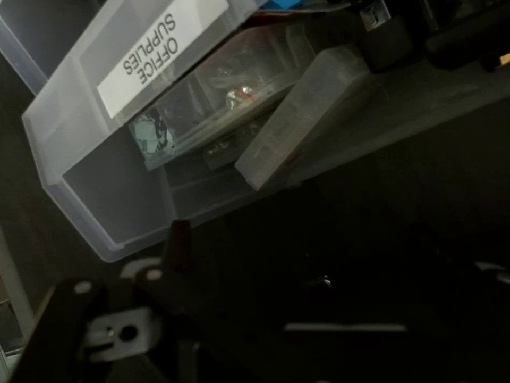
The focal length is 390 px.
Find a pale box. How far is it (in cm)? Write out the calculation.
Pixel: (300, 114)
Opposite edges: (241, 173), (363, 57)
Span in pixels = √((363 − 241)² + (173 − 57)²) = 168 px
Real span ≈ 10.0 cm
Depth = focal length × real span ÷ span in pixels = 390 × 10.0 ÷ 168 = 23.2 cm
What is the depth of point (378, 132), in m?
0.360
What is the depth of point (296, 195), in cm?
43.9
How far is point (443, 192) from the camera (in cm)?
39.1
